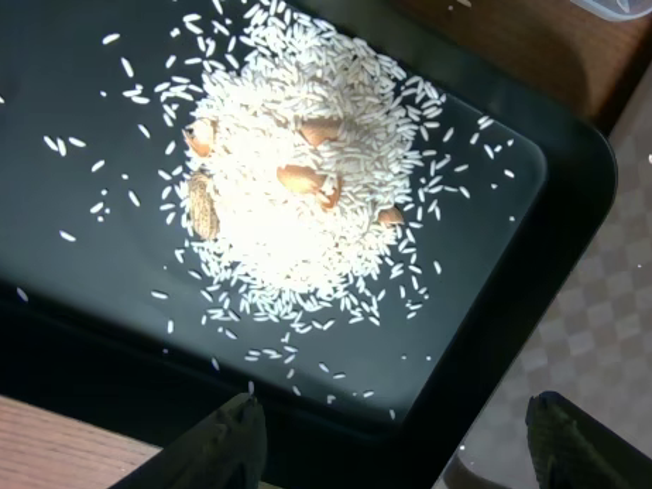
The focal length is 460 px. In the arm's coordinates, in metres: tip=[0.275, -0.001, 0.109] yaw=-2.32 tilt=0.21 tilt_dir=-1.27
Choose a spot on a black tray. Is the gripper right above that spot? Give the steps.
Black tray: at (65, 354)
Going straight down, the gripper lands at: (363, 262)
Error right in the picture ≈ -0.129 m
Error up in the picture ≈ -0.036 m
Picture right, in the arm's axes = (cos(yaw), sin(yaw)) = (cos(-2.32), sin(-2.32)) = (-0.681, -0.732)
Picture up, in the arm's axes = (-sin(yaw), cos(yaw)) = (0.732, -0.681)
Move = error right · picture right + error up · picture up = -0.129 · (-0.681, -0.732) + (-0.036) · (0.732, -0.681) = (0.061, 0.119) m
Goal = tip + move = (0.275, -0.001) + (0.061, 0.119) = (0.336, 0.118) m
Distance to move = √(0.061² + 0.119²) = 0.134 m
Lined up (within 0.02 m)? 0.134 ≥ 0.02, so no
